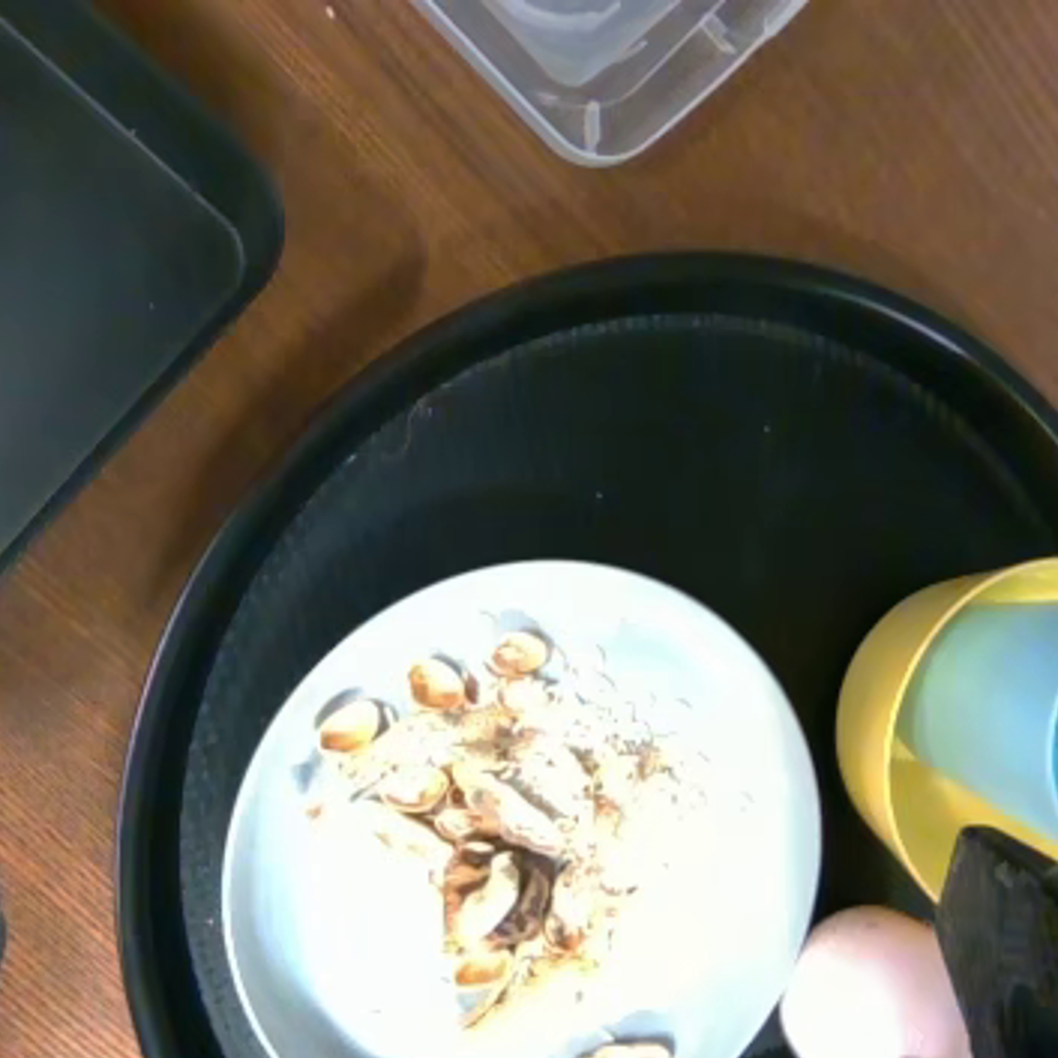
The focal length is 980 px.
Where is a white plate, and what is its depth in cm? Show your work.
Location: (334, 930)
Endpoints: (234, 821), (816, 816)
Apparent size = √((816 - 234)² + (821 - 816)²) = 582 px
Physical size ≈ 18.5 cm
Distance = focal length × physical size / apparent size = 980 × 18.5 / 582 = 31.2 cm
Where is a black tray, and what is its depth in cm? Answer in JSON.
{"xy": [711, 421], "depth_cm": 31.8}
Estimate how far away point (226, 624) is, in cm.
28.5
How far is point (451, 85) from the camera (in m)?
0.29
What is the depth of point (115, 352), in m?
0.27
